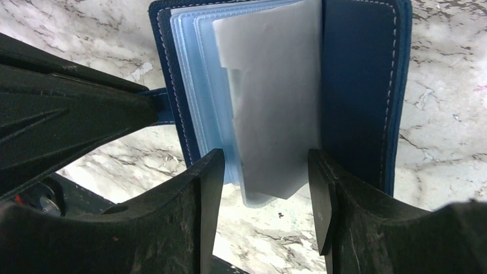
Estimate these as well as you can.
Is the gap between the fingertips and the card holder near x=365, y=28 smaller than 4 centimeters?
No.
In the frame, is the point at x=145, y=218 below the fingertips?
Yes.
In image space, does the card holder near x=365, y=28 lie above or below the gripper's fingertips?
Above.
